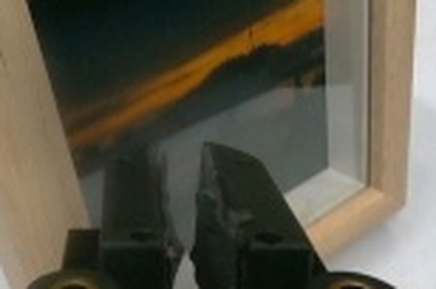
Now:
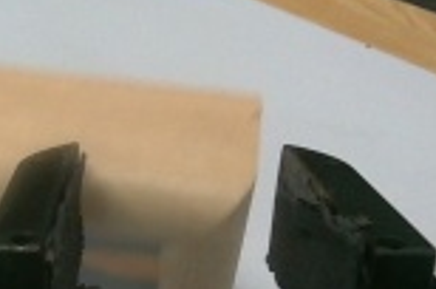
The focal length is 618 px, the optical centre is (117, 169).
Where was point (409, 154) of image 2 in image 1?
out of view
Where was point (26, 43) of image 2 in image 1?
out of view
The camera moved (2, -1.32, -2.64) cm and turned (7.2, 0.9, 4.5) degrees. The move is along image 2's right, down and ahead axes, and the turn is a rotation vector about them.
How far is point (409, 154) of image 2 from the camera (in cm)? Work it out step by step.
In image 1: out of view, so can't triangulate
Depth by eye ~ 28.1 cm
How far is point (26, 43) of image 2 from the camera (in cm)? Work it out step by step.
In image 1: out of view, so can't triangulate
Depth by eye ~ 35.4 cm
